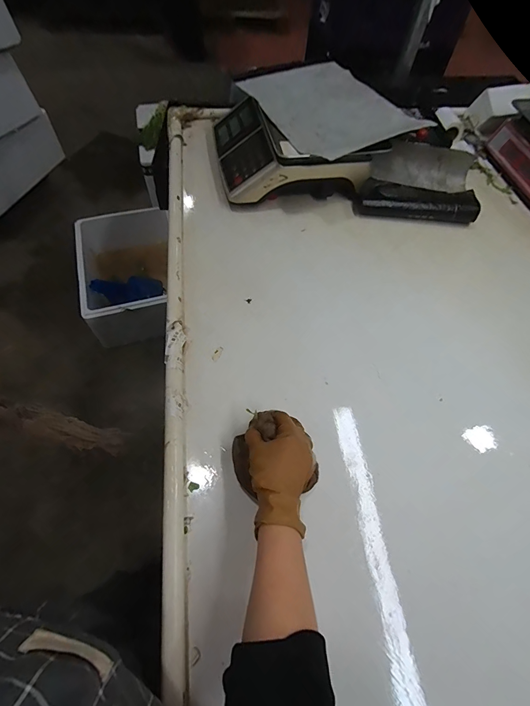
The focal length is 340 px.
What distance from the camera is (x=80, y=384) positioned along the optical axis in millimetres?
1442

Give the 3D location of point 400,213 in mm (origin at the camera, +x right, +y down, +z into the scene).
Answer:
(291, -301, 731)

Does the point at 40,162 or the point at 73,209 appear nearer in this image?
the point at 40,162

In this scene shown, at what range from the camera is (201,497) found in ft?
1.492

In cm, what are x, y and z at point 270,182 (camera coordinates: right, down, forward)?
(1.1, -34.5, 68.7)

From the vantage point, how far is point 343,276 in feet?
2.368

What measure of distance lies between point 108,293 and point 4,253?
0.762 m

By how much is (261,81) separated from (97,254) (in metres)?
1.163

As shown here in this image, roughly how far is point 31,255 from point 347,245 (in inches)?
67.65

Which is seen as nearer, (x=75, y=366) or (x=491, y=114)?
(x=491, y=114)

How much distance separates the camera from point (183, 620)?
37.4 centimetres

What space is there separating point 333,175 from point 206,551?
71.1 centimetres

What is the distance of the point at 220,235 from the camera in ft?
2.247

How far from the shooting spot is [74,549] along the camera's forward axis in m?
1.093

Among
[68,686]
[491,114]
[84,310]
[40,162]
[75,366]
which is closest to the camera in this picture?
[68,686]

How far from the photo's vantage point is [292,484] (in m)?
0.383

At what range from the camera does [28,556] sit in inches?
42.30

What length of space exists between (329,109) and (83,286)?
1.057 meters

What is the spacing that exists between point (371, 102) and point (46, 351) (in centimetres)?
150.1

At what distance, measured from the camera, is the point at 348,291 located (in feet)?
2.382

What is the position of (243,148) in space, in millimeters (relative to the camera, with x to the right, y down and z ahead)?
(-46, -435, 724)

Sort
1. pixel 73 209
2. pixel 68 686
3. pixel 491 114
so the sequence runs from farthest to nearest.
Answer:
1. pixel 73 209
2. pixel 491 114
3. pixel 68 686
